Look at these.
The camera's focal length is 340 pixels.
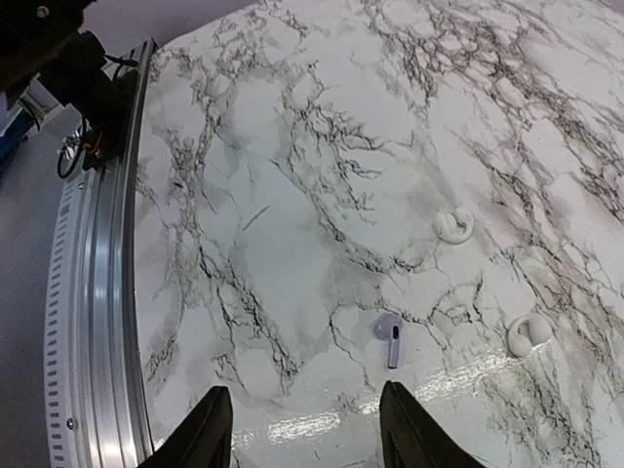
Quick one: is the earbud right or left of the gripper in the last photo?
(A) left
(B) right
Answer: B
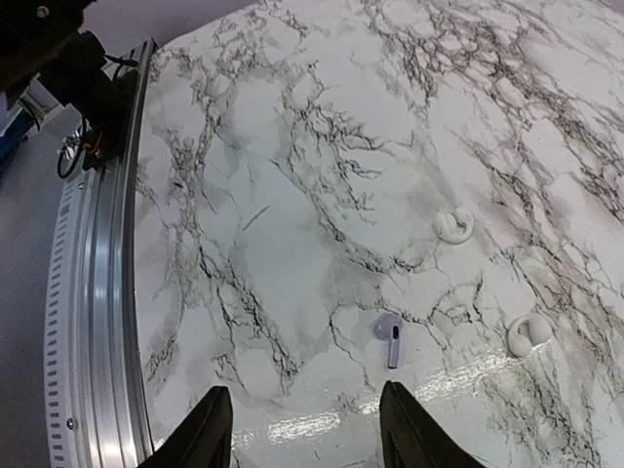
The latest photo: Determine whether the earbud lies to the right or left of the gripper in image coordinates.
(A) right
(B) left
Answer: A
